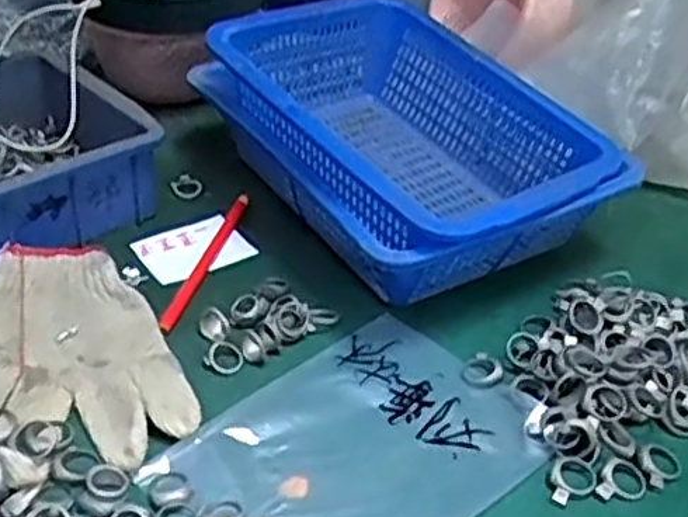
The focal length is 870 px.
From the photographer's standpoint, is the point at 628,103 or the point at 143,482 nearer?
the point at 143,482

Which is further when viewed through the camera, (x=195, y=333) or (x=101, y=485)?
(x=195, y=333)

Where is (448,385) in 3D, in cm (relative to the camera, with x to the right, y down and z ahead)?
(6.4, 7.7, 53.0)

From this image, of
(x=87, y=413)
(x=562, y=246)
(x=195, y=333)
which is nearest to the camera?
(x=87, y=413)

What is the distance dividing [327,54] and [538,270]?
0.266 metres

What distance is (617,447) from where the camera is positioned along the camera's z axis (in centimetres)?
48.4

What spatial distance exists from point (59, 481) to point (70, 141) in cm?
33.7

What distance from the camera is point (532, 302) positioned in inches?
24.00

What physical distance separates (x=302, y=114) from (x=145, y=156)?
0.132m

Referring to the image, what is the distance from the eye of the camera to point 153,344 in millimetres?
543

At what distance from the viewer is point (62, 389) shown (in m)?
0.505

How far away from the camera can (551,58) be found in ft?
2.776

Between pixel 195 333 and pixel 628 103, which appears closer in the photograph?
pixel 195 333

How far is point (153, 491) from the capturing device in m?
0.458

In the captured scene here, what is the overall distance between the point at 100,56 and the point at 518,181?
0.414 meters

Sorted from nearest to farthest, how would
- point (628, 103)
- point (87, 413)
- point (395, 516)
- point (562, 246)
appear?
point (395, 516), point (87, 413), point (562, 246), point (628, 103)

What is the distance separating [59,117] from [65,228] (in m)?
0.150

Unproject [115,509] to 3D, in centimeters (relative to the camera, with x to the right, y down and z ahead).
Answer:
(-11.4, 12.5, 44.1)

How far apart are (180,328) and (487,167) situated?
0.933 feet

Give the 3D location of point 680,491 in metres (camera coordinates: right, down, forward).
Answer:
(0.185, 0.128, 0.474)

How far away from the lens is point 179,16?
2.505 feet

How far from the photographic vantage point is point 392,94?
0.755 m

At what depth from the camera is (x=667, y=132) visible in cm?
72.5
